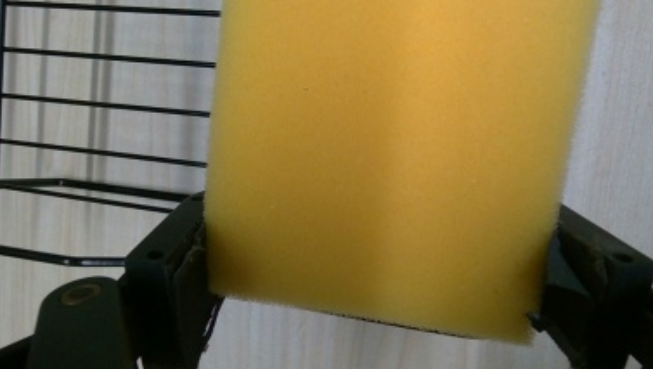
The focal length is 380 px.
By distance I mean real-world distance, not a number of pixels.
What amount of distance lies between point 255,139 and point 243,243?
0.021 meters

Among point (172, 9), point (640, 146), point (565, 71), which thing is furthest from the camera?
point (172, 9)

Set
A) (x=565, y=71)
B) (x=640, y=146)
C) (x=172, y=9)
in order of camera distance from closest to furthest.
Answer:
(x=565, y=71) → (x=640, y=146) → (x=172, y=9)

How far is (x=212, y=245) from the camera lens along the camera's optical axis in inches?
3.09

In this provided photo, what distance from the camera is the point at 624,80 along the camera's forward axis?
5.66 inches

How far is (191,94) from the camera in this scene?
0.174m

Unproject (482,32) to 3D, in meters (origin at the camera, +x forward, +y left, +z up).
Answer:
(0.064, -0.027, 0.026)

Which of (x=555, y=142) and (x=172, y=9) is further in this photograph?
(x=172, y=9)

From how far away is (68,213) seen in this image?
0.614 feet

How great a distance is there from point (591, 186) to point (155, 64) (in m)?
0.197

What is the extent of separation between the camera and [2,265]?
0.195 m

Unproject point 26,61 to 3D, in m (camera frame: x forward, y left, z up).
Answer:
(0.188, 0.149, 0.061)

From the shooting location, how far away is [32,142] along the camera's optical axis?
0.188 m

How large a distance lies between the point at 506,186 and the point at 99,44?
194 millimetres

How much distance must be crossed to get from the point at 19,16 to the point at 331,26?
20.2 cm

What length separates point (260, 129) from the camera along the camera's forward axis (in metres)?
0.072

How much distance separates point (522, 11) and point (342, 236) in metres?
0.050

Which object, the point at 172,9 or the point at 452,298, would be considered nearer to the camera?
the point at 452,298

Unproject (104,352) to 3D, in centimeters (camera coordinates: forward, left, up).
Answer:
(5.3, 3.2, -2.4)

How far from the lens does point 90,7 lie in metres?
0.179

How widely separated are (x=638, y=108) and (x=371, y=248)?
0.458 ft

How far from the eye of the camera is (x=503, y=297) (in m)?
0.071

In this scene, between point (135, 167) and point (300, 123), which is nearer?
point (300, 123)
